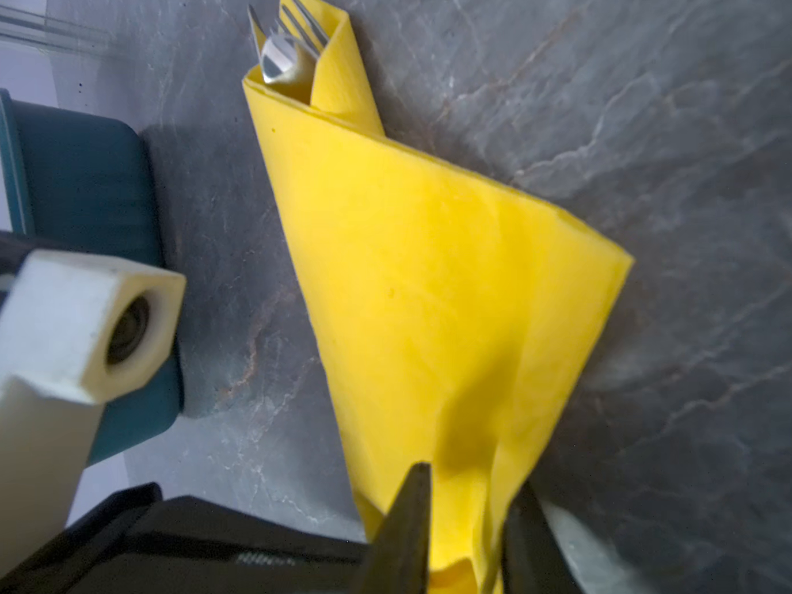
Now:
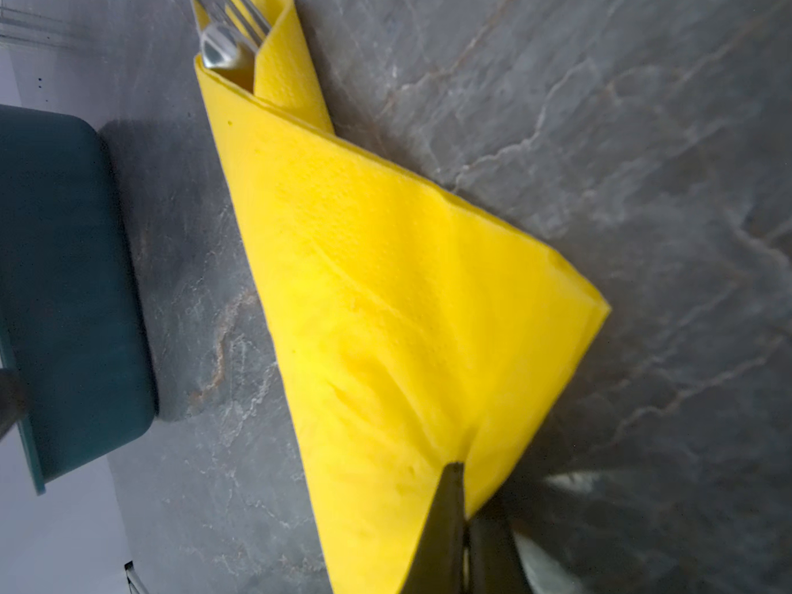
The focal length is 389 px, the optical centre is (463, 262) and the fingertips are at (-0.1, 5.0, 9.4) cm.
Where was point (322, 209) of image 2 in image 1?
[366, 205]
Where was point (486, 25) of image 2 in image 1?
[546, 41]
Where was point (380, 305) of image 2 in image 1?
[416, 291]
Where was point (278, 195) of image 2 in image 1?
[322, 194]
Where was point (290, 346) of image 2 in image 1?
[331, 336]
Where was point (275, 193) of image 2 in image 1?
[319, 192]
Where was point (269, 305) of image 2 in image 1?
[310, 299]
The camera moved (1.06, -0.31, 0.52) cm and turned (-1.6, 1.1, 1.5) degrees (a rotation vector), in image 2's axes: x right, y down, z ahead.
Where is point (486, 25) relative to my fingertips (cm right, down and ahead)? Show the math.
Same point in image 1: (546, 41)
Lens distortion: small
With the camera's turn undone = (546, 41) rotated by (1.6, -1.1, -1.5) degrees = (534, 25)
Parallax in x = 534 - 486 = 48 px
Pixels from centre = 534 - 463 = 71 px
Depth = (focal length * move right - pixels from centre * move ahead) / parallax = (389 * 1.06 - 71 * 0.52) / 48 = (412.34 - 36.92) / 48 = 375.42 / 48 = 7.8 cm
Right of the camera ≈ 0.4 cm
Down from the camera ≈ -4.5 cm
From the fingertips = (right, down, depth) - fingertips = (0.4, -4.5, 7.8) - (-0.1, 5.0, 9.4) = (0.5, -9.5, -1.6) cm
Between the fingers? no
